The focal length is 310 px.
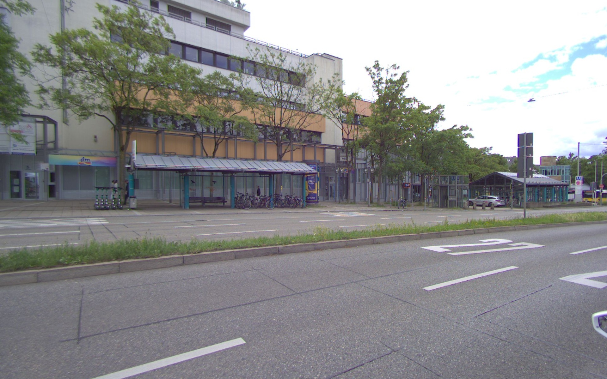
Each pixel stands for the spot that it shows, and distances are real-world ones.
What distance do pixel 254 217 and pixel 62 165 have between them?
1884cm

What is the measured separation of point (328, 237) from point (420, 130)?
3479cm

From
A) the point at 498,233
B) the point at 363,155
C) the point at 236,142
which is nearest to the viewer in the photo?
the point at 498,233

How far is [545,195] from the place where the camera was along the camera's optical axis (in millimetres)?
44833

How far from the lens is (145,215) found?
54.0ft

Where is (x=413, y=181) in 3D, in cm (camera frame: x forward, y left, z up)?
(5240, -1805, 173)

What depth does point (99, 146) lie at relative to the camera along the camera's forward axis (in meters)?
28.1

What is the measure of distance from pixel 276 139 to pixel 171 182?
10.8 meters

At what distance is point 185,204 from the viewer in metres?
21.3

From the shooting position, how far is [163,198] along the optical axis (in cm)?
2685

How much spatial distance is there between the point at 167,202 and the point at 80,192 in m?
8.30

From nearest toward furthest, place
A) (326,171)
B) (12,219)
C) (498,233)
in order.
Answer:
(498,233)
(12,219)
(326,171)

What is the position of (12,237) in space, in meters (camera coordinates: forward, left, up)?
(8.48, 7.99, -1.18)

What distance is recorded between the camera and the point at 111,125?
27442mm

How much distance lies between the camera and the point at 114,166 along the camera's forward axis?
26.8m

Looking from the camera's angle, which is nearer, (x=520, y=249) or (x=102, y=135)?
(x=520, y=249)

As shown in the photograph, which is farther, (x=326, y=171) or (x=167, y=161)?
(x=326, y=171)

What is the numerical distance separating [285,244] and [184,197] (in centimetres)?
1637

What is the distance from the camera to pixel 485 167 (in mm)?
50745

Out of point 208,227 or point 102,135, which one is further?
point 102,135

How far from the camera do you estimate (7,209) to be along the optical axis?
15.5 meters

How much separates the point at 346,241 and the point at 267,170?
60.4 ft

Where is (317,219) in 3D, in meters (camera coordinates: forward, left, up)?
(15.85, -0.60, -1.33)
